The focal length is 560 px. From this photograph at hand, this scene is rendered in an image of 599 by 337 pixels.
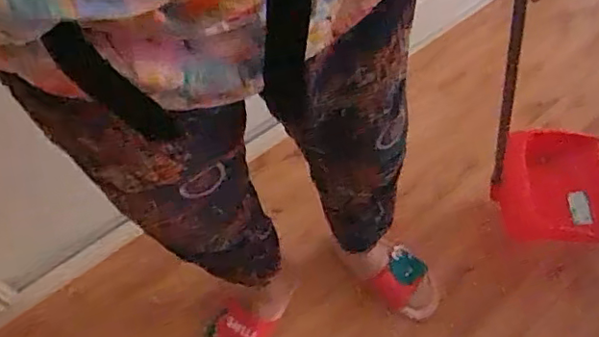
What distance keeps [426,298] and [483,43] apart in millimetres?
702

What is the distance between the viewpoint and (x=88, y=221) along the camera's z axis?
1.099 m

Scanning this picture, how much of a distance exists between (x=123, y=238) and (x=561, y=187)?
0.922 metres

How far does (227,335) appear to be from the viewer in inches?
44.11

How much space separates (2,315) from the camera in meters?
1.230

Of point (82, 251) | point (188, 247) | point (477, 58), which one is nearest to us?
point (188, 247)

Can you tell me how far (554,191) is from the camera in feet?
3.756

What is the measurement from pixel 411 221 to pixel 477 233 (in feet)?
0.533

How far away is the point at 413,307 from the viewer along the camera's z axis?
118.8 cm

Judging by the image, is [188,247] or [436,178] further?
[436,178]

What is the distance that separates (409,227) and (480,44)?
546mm

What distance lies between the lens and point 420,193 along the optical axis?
132.5cm

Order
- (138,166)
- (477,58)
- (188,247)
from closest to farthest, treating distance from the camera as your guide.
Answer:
1. (138,166)
2. (188,247)
3. (477,58)

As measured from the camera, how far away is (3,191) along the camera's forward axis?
0.983 meters

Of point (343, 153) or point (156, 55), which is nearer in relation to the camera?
point (156, 55)

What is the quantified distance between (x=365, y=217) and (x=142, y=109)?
17.76 inches

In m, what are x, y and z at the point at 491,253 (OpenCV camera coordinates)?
(0.418, 0.187, 1.179)

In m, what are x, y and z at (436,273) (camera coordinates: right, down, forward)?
(0.303, 0.232, 1.217)

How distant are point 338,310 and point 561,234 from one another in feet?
1.652

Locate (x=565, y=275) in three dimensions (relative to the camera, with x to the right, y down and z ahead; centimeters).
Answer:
(55.0, 22.5, 109.8)

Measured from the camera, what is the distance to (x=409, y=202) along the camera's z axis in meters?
1.331

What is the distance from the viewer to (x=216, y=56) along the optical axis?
47.6 centimetres
